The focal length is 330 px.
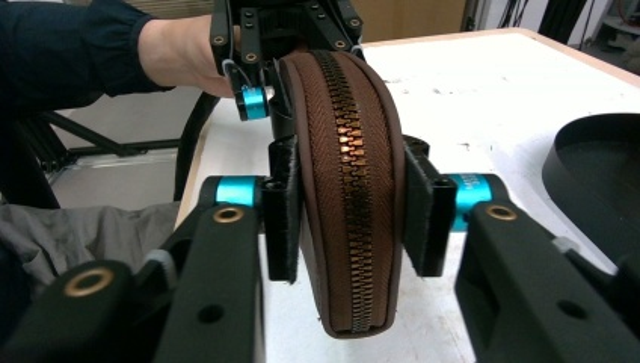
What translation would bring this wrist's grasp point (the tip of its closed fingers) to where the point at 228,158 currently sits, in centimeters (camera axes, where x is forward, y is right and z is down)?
(21.1, -9.8, -2.9)

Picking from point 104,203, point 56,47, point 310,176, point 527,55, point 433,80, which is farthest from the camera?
point 104,203

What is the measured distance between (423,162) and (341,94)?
0.030m

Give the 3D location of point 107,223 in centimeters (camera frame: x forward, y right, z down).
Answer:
(36.6, -23.8, 4.7)

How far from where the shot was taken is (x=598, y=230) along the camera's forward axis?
21.2cm

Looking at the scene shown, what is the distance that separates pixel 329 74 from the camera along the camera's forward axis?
10.0 cm

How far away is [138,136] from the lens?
170.4 cm

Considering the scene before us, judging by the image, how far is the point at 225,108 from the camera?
0.408 m

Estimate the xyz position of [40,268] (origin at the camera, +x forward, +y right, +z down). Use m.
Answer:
(0.321, -0.275, 0.086)

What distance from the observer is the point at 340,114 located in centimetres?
9.1

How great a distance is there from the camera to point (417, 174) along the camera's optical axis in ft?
0.288

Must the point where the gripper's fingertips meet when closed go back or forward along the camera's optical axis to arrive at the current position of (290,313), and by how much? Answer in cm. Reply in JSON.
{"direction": "forward", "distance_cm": 8.2}

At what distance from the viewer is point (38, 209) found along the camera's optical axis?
37.6cm

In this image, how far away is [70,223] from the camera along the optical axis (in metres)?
0.365

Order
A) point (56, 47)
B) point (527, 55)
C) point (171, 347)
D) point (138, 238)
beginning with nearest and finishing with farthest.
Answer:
point (171, 347), point (56, 47), point (138, 238), point (527, 55)

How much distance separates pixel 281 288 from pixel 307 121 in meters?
0.143

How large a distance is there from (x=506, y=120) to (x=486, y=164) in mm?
89

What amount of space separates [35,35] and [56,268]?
0.725ft

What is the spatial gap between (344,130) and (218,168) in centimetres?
24.3

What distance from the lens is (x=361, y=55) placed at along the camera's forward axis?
0.180 meters

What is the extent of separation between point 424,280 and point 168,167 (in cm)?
147.6

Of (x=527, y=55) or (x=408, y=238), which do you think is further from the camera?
(x=527, y=55)

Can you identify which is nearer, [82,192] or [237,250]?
[237,250]

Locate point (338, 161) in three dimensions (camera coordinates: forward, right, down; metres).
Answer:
(0.091, 0.005, -0.005)

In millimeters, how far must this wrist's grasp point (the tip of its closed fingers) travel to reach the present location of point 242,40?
114

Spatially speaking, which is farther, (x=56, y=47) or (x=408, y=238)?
(x=56, y=47)

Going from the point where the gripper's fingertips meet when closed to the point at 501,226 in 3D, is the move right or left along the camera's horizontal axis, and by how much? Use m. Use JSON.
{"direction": "right", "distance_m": 0.029}
